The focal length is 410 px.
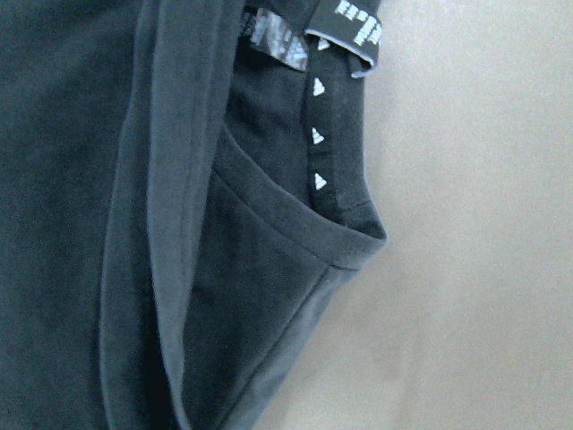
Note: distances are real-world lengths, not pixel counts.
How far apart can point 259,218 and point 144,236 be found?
43 mm

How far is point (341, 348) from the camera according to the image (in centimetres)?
17.7

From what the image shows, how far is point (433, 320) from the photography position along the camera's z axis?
181 mm

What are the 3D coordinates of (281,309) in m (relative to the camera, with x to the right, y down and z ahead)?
(-0.002, 0.037, 0.161)

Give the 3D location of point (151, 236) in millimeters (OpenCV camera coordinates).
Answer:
(-46, 8, 140)

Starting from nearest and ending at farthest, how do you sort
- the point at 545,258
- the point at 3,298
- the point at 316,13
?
the point at 3,298 → the point at 316,13 → the point at 545,258

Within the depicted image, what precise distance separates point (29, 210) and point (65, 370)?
6.0cm

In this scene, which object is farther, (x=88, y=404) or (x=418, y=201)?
(x=418, y=201)

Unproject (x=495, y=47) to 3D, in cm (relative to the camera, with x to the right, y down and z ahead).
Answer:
(9.3, -7.4, 18.5)

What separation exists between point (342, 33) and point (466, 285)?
12.0 cm

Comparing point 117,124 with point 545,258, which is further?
point 545,258

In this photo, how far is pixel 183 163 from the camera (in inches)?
5.66

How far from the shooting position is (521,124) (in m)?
0.187

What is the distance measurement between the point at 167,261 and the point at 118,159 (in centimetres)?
4.4

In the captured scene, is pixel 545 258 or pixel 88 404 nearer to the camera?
pixel 88 404

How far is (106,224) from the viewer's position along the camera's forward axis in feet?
0.510

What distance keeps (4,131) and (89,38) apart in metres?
0.044

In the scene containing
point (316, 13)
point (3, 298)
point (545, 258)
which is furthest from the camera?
point (545, 258)

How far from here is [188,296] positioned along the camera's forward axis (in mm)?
154

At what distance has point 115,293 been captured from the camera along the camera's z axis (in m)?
0.150

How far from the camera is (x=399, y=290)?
18.0cm

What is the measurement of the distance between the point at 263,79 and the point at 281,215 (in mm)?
55

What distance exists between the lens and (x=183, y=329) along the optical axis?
0.543 ft
